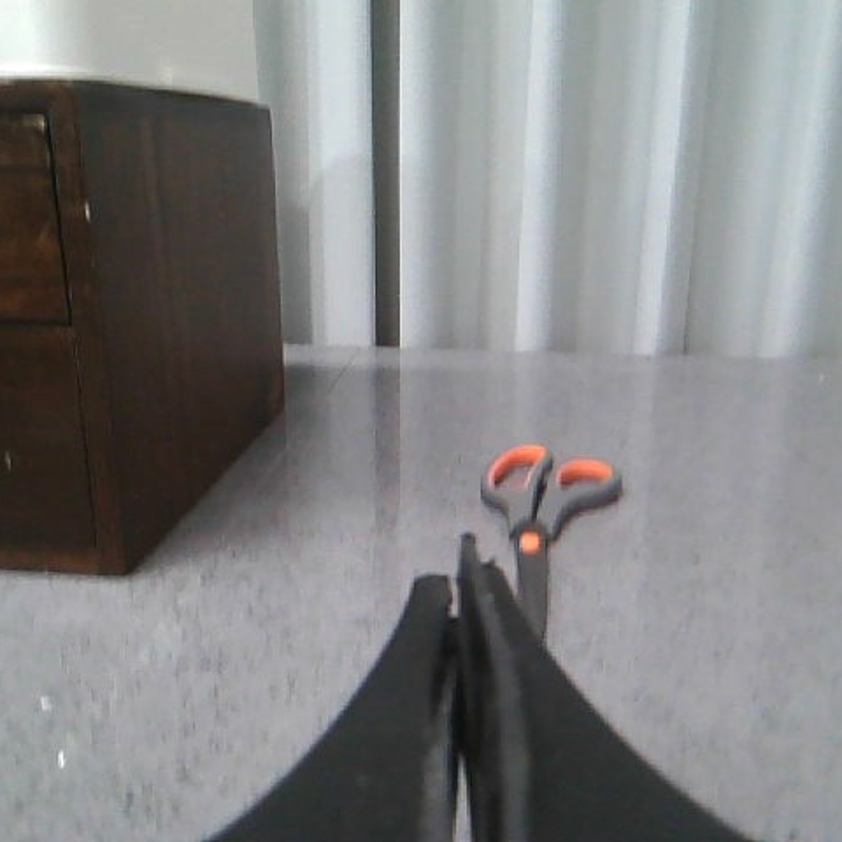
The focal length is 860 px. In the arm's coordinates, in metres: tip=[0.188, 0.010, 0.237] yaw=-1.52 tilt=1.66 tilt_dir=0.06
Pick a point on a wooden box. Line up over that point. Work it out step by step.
Wooden box: at (88, 311)
Spot straight below the gripper: below the image
Gap right in the image ≈ -0.151 m
Gap up in the image ≈ 0.242 m
Image right, in the arm's axes = (cos(yaw), sin(yaw)) = (cos(-1.52), sin(-1.52)) = (0.051, -0.999)
Image up, in the arm's axes = (-sin(yaw), cos(yaw)) = (0.999, 0.051)
Move = gap right × image right + gap up × image up = -0.151 × (0.051, -0.999) + 0.242 × (0.999, 0.051) = (0.234, 0.163) m
New position = tip + move = (0.188, 0.010) + (0.234, 0.163) = (0.422, 0.173) m
Distance to move = √(0.234² + 0.163²) = 0.285 m
Lined up before the move (within 0.02 m)? 0.285 ≥ 0.02, so no
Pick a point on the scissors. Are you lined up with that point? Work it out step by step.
Scissors: at (535, 495)
Spot straight below the gripper: below the image
Gap right in the image ≈ 0.037 m
Gap up in the image ≈ 0.335 m
Image right, in the arm's axes = (cos(yaw), sin(yaw)) = (cos(-1.52), sin(-1.52)) = (0.051, -0.999)
Image up, in the arm's axes = (-sin(yaw), cos(yaw)) = (0.999, 0.051)
Move = gap right × image right + gap up × image up = 0.037 × (0.051, -0.999) + 0.335 × (0.999, 0.051) = (0.337, -0.020) m
New position = tip + move = (0.188, 0.010) + (0.337, -0.020) = (0.525, -0.010) m
Distance to move = √(0.337² + (-0.020)²) = 0.338 m
Lined up (within 0.02 m)? 0.338 ≥ 0.02, so no
